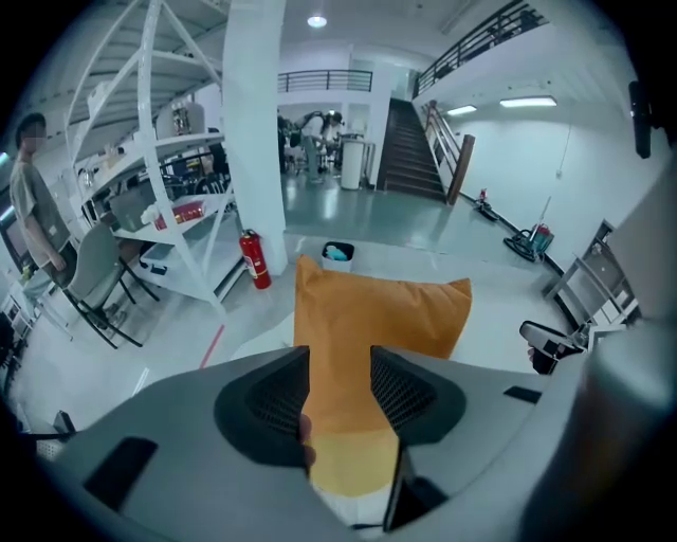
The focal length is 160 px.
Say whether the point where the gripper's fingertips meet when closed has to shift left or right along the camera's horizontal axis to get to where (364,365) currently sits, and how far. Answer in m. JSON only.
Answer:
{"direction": "right", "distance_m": 0.025}

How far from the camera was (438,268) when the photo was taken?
1234 millimetres

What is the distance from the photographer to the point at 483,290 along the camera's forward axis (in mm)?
1274

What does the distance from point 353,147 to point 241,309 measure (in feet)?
8.07

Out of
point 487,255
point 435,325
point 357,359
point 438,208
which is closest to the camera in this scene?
point 357,359

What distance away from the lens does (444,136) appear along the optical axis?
249.8 cm

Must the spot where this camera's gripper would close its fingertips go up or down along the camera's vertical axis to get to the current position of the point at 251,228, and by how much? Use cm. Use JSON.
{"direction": "up", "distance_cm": 32.4}

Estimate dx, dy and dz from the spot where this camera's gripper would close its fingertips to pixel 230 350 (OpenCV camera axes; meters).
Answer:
(-0.653, 0.423, 0.647)

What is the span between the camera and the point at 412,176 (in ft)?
8.81

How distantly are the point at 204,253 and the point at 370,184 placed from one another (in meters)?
2.62

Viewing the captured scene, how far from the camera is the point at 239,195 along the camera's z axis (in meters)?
0.82

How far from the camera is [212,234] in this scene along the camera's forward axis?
75.8 centimetres

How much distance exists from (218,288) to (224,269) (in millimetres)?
140

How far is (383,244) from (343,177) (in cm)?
175.9

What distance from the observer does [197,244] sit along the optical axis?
701 millimetres

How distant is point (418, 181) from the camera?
8.730 ft

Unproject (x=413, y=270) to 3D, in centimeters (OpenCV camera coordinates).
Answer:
(60.1, 1.3, 127.6)

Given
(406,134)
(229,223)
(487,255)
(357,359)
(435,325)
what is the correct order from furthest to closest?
(406,134), (487,255), (229,223), (435,325), (357,359)

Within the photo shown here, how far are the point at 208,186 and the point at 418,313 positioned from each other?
186.2cm

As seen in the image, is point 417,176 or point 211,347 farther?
point 417,176

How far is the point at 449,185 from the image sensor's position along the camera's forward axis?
99.57 inches

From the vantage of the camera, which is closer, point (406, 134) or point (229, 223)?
point (229, 223)

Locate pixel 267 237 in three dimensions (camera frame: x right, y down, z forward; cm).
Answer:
(-50.5, -21.3, 101.9)

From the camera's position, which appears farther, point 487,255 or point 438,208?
point 438,208

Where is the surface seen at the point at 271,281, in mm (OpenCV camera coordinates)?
(-545, 95, 1182)

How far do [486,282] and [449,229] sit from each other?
2.257 feet

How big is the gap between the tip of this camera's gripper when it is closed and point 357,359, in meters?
0.12
